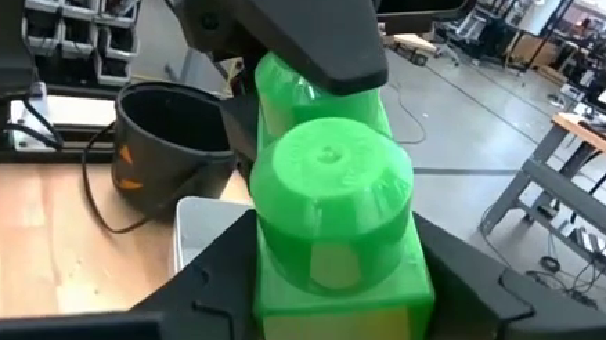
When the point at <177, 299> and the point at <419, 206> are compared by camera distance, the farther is the point at <419, 206>.
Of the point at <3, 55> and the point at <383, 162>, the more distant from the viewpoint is the point at <3, 55>.
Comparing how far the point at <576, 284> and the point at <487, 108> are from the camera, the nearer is the point at <576, 284>.
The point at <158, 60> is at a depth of 2.99 m.
